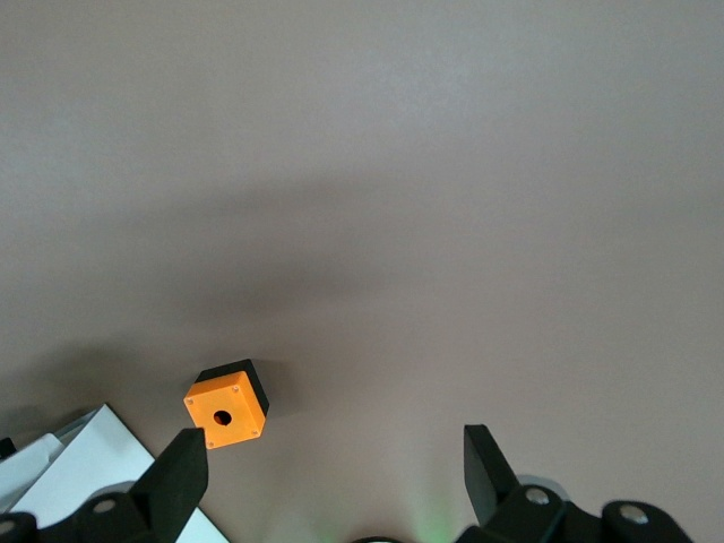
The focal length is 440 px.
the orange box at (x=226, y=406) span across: 9.4 centimeters.
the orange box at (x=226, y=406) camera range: 52.2 centimeters.
